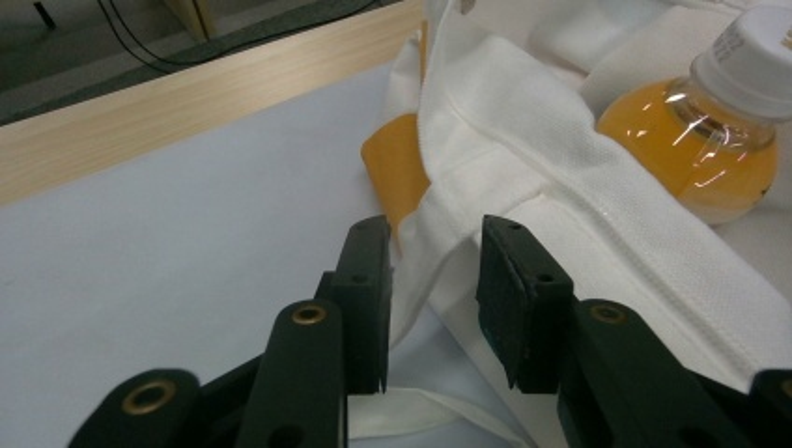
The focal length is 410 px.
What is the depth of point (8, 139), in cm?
30.3
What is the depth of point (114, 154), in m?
0.302
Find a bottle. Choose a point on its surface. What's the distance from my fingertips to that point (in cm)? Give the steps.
Where the fingertips would meet: pixel (430, 251), depth ~ 11.4 cm
Bottle: pixel (693, 122), depth ~ 13.4 cm
Forward = object depth - fingertip depth = 13.4 - 11.4 = 2.0 cm
Right of the fingertips ~ 8.9 cm
Down from the fingertips ~ -4.1 cm
Distance = sqrt(forward**2 + right**2 + down**2) = sqrt(2.0**2 + 8.9**2 + (-4.1)**2) = 10.0 cm
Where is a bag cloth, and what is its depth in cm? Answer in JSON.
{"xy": [505, 154], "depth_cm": 12.3}
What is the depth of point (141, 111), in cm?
32.6
